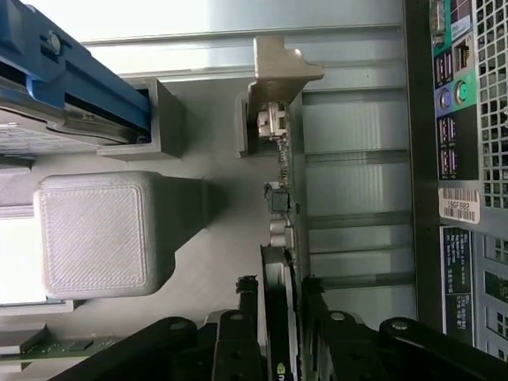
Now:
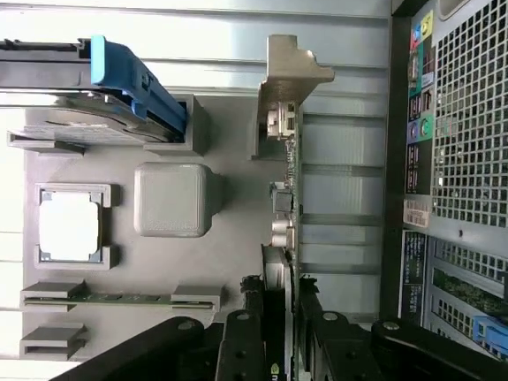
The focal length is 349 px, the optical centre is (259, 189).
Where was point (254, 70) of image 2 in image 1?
[236, 44]
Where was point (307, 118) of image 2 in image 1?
[307, 98]
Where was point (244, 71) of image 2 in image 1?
[224, 46]
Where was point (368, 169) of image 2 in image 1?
[389, 153]
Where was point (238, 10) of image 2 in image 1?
out of view
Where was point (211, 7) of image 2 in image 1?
out of view
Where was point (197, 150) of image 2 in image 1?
[169, 151]
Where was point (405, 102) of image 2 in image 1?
[428, 64]
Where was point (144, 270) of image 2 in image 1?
[120, 306]
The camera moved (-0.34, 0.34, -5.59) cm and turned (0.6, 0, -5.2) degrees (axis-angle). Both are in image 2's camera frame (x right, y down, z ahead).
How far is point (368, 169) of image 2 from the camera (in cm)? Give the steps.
Same point in image 1: (389, 153)
Lens distortion: small
Without the rotation = (389, 153) rotated by (-0.6, 0, 5.2) degrees = (391, 169)
Disparity in x = 391 − 368 = 23 px
Pixels from centre = 391 − 259 = 132 px
Depth = (focal length × move right − pixels from centre × move ahead) ÷ disparity = (349 × (-0.34) − 132 × (-5.59)) ÷ 23 = (-118.66 − (-737.88)) ÷ 23 = 619.22 ÷ 23 = 26.9 cm
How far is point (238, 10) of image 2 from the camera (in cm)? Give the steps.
Same point in image 1: out of view, so can't triangulate
Depth by eye ≈ 27.7 cm
